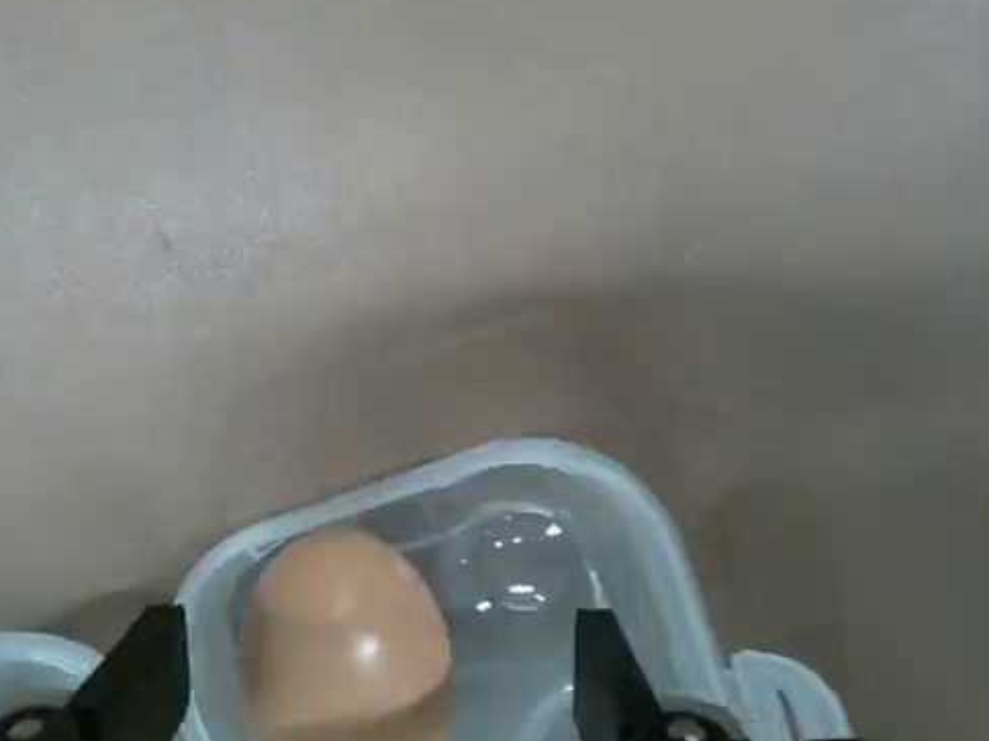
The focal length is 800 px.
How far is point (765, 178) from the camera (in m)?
0.166
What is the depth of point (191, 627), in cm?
17.2
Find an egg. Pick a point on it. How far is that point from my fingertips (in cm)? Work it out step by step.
Where the fingertips would meet: pixel (384, 631), depth ≈ 15.6 cm
Egg: pixel (344, 629), depth ≈ 14.5 cm
Ahead = object depth - fingertip depth = 14.5 - 15.6 = -1.1 cm
Right of the fingertips ≈ -0.7 cm
Down from the fingertips ≈ -0.4 cm
Distance = √(ahead² + right² + down²) = √((-1.1)² + (-0.7)² + (-0.4)²) = 1.4 cm
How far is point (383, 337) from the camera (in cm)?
17.5
